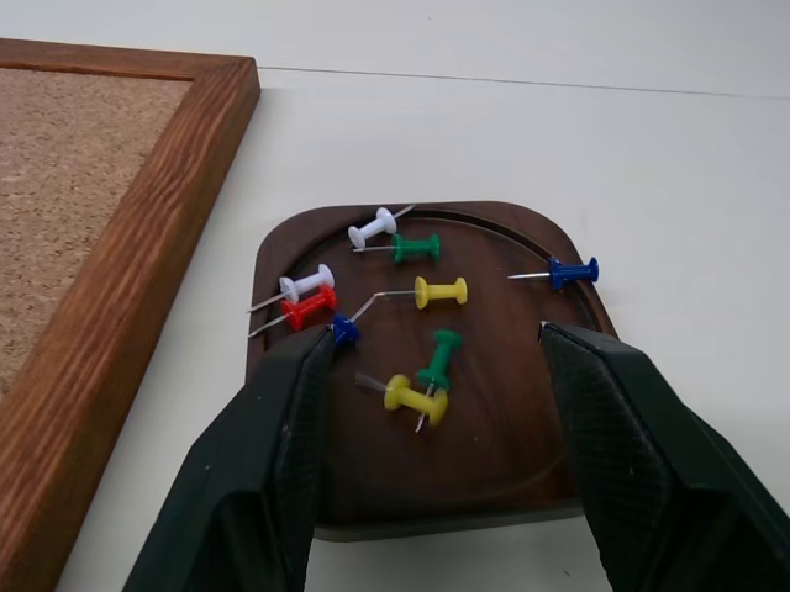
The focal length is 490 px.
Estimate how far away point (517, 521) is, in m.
0.102
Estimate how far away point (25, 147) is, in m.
0.162
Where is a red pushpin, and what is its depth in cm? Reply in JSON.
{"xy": [294, 311], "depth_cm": 12.8}
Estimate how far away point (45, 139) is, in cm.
16.5
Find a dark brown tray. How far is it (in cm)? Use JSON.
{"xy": [489, 468], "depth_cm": 10.6}
